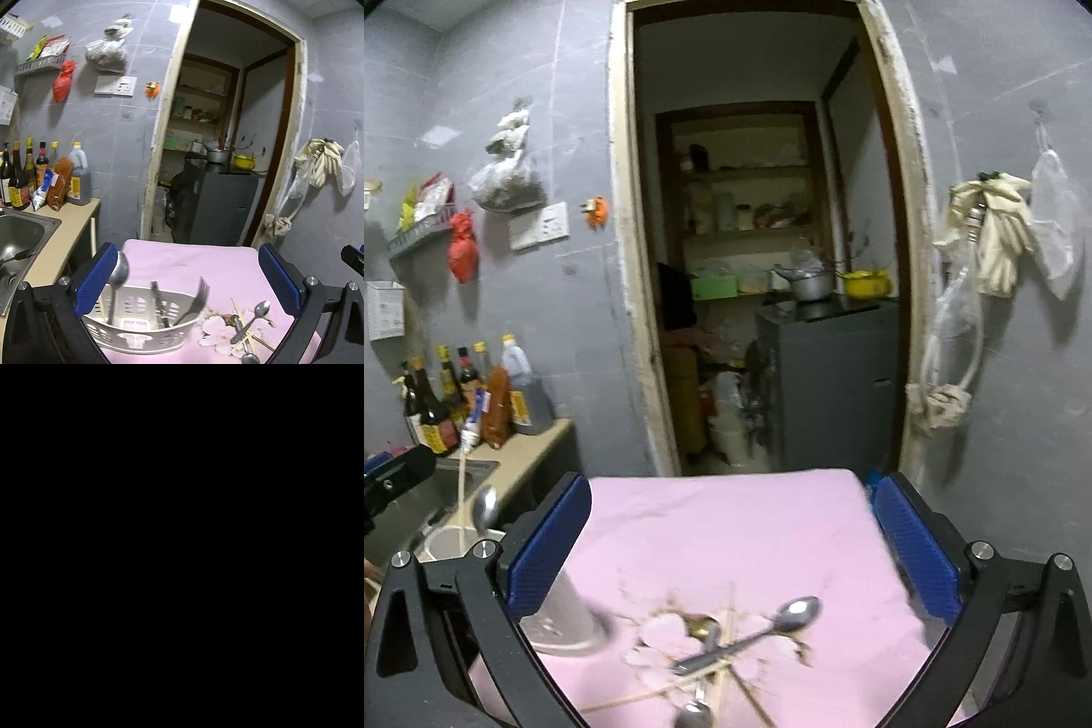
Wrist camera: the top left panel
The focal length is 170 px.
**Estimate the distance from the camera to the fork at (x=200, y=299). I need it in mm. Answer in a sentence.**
The depth at the fork at (x=200, y=299) is 202 millimeters.

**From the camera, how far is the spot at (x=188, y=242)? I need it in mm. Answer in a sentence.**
In camera coordinates, the spot at (x=188, y=242) has a depth of 1333 millimeters.

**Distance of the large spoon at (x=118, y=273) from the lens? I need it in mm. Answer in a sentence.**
The range from the camera to the large spoon at (x=118, y=273) is 212 millimeters.

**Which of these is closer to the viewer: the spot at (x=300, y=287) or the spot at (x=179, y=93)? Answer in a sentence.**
Between the spot at (x=300, y=287) and the spot at (x=179, y=93), the one more in the foreground is the spot at (x=300, y=287).

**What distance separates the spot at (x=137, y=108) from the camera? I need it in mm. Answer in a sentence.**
The range from the camera to the spot at (x=137, y=108) is 656 millimeters.

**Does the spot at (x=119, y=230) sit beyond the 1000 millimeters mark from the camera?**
no

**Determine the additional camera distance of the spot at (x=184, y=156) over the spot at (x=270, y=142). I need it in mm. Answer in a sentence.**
Seen from the camera, the spot at (x=184, y=156) lies further off than the spot at (x=270, y=142) by about 802 millimeters.

